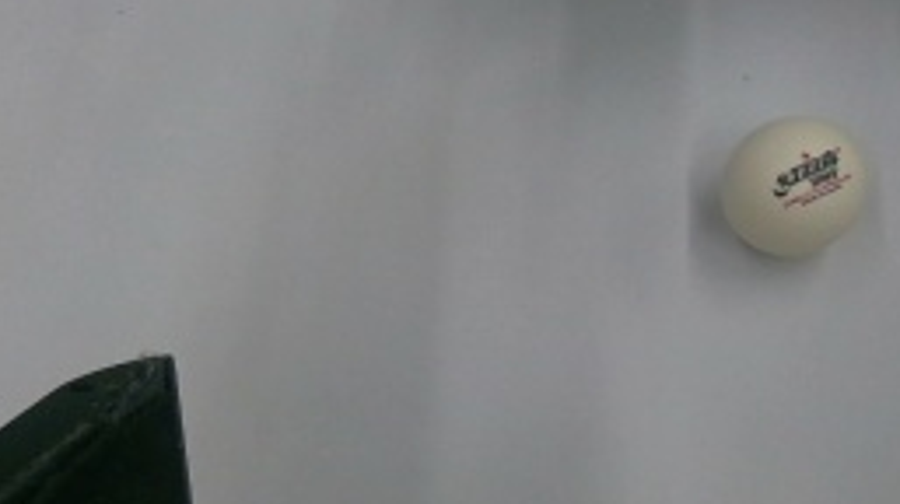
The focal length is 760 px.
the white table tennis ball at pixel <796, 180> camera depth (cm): 20
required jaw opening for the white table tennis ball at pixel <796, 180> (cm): 4
